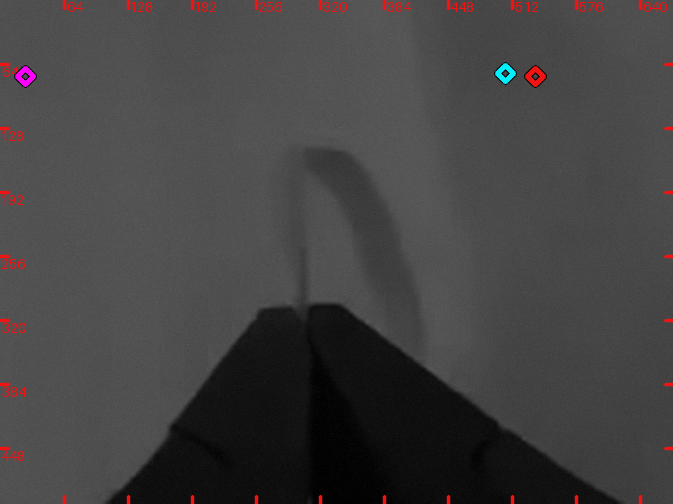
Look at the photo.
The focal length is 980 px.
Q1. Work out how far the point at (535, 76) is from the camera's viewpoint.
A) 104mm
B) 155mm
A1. B

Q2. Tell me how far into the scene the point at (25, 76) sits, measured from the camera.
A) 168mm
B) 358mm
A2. A

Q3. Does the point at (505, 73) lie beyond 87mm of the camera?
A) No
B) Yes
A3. B

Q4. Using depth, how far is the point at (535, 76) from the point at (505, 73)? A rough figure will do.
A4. 5mm.

